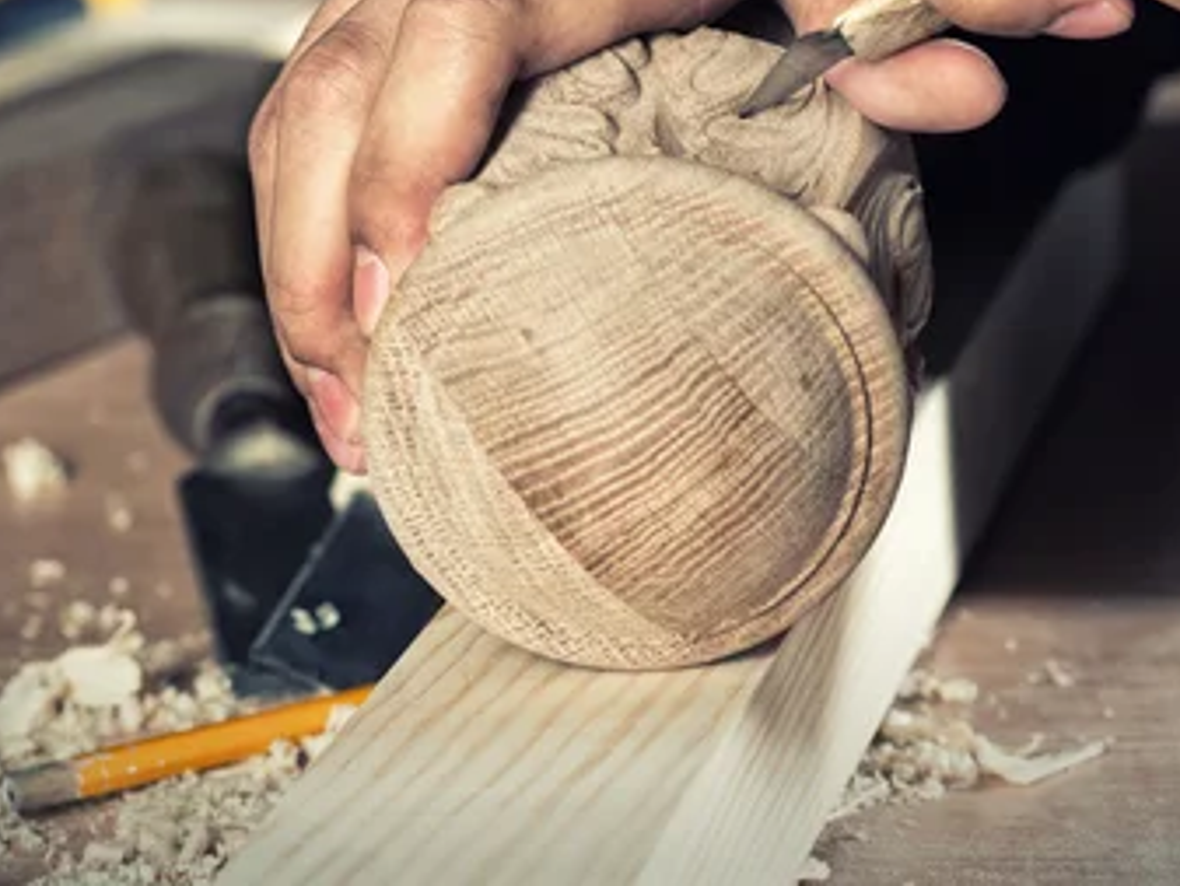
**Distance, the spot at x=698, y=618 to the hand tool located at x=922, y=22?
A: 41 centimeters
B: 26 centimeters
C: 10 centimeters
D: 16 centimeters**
C

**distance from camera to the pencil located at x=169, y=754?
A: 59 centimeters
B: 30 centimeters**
A

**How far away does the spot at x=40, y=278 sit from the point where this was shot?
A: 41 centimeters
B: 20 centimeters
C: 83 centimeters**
C

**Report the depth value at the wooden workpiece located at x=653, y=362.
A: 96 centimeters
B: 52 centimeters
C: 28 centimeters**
B

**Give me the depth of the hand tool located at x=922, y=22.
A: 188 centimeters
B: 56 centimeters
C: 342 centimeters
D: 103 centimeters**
B

